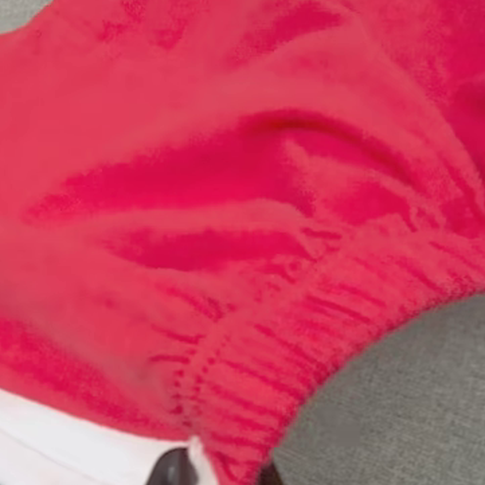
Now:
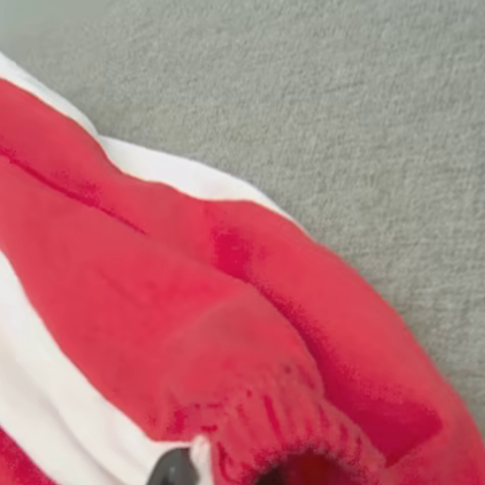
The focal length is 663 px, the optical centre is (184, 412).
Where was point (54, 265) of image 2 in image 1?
out of view
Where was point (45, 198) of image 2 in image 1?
out of view
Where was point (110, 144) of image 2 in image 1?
out of view
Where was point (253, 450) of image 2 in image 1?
moved
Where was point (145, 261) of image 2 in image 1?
out of view
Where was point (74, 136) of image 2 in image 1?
out of view
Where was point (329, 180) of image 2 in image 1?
out of view
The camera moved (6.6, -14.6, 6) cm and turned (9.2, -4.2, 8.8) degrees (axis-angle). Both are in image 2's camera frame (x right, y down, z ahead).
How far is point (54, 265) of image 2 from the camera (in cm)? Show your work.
In image 1: out of view, so can't triangulate
Estimated depth ≈ 16.8 cm
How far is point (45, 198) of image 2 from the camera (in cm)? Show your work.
In image 1: out of view, so can't triangulate
Estimated depth ≈ 18.7 cm
